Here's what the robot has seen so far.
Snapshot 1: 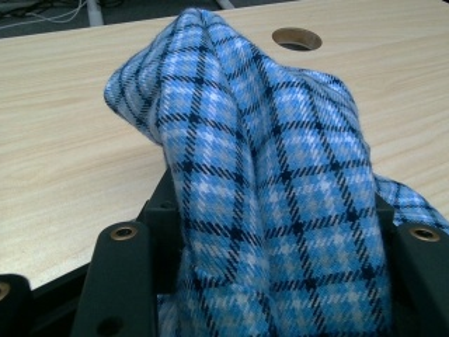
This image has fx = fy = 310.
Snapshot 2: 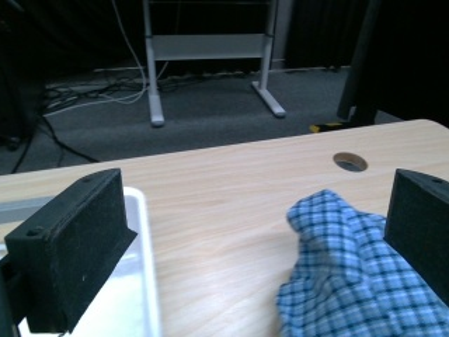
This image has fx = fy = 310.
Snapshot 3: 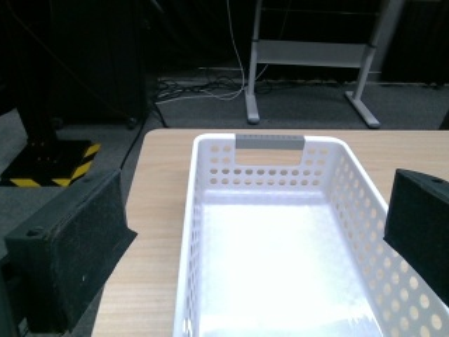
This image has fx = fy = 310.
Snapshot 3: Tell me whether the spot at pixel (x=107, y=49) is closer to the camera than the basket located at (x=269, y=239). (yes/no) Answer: No.
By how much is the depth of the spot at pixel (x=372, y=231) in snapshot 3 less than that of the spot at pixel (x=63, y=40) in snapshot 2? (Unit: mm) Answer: 1606 mm.
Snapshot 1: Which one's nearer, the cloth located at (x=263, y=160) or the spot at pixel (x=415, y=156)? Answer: The cloth located at (x=263, y=160).
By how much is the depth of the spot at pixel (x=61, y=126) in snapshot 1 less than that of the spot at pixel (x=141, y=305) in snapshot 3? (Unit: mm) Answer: 56 mm.
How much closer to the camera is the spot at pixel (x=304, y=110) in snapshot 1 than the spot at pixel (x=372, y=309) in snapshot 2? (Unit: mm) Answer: 115 mm.
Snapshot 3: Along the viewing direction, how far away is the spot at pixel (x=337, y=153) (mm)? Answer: 348 mm.
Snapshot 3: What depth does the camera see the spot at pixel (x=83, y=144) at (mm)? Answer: 1554 mm.
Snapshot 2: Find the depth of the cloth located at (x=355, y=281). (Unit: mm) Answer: 191 mm.
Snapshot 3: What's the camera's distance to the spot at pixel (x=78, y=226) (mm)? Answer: 70 mm.
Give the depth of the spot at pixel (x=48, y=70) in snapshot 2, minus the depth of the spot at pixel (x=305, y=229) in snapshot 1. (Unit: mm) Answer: 1928 mm.
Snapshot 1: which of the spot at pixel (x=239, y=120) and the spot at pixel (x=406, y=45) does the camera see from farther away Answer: The spot at pixel (x=406, y=45).
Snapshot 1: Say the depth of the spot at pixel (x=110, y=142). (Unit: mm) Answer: 196 mm.
